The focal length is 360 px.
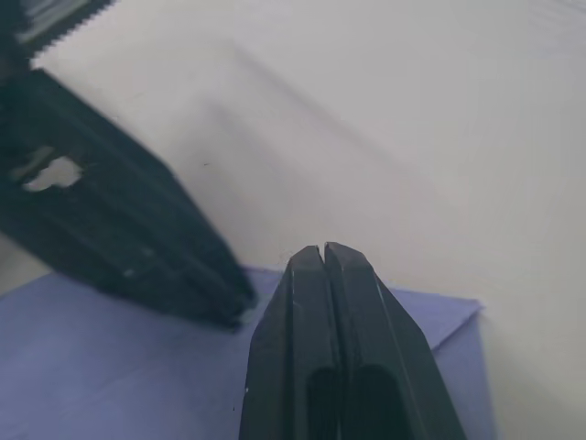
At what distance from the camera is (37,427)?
0.086 m

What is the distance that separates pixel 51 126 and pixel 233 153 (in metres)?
0.063

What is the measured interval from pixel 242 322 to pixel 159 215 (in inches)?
1.30

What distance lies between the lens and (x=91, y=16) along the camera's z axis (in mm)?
98

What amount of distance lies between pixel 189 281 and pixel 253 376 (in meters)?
0.031

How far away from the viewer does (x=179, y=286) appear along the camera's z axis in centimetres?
8.3

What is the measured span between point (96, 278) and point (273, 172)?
0.229ft

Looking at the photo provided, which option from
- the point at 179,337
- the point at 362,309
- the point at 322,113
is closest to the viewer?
the point at 362,309

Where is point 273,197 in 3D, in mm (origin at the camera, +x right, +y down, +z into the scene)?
(-7, -7, 125)

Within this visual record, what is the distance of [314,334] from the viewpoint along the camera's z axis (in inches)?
2.46

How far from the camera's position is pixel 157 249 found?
0.269 ft

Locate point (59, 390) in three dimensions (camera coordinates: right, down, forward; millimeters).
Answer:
(-59, 44, 89)

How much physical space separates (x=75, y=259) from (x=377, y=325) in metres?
0.068

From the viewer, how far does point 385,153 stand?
5.33 inches

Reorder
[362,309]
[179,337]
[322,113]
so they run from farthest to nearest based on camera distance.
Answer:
[322,113], [179,337], [362,309]

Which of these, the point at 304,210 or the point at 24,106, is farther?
the point at 304,210

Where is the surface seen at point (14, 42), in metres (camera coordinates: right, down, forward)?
(-0.067, -0.042, 0.084)

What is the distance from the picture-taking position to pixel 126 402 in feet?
0.281

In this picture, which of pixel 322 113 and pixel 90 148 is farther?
pixel 322 113

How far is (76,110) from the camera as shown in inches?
3.57

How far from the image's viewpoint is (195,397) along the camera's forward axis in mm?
84

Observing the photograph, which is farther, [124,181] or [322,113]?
[322,113]

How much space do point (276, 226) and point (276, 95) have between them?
2.77 inches
